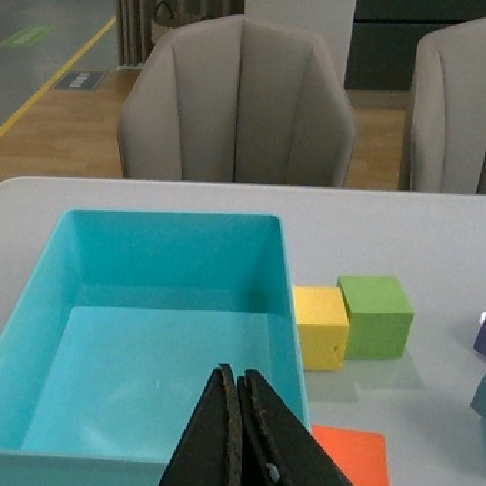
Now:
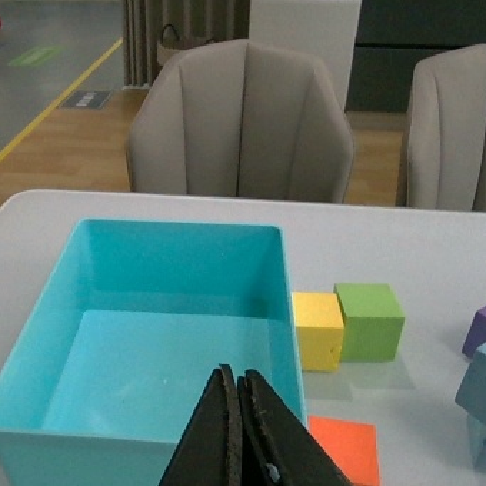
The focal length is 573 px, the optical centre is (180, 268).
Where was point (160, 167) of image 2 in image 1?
[154, 151]
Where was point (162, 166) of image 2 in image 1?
[155, 150]
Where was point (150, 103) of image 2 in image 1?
[142, 84]
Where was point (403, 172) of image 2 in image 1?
[407, 152]
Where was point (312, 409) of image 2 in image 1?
[315, 413]
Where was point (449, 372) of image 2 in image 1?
[461, 369]
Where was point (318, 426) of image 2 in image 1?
[323, 436]
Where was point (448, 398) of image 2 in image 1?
[461, 400]
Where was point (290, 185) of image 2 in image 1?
[290, 168]
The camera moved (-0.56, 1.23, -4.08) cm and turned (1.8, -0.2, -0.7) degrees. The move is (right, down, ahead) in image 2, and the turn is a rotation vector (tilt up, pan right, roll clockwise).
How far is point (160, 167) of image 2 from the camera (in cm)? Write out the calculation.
Same point in image 1: (154, 151)
Lens distortion: small
With the camera's turn undone = (154, 151) rotated by (-1.8, 0.2, 0.7) degrees = (157, 169)
Parallax in x = 157 - 160 = -3 px, too small to triangulate
Depth by eye ≈ 102.7 cm
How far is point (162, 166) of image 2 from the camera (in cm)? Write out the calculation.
Same point in image 1: (155, 150)
Lens distortion: small
With the camera's turn undone = (155, 150) rotated by (-1.8, 0.2, 0.7) degrees = (158, 168)
Parallax in x = 158 - 162 = -4 px, too small to triangulate
Depth by eye ≈ 102.8 cm
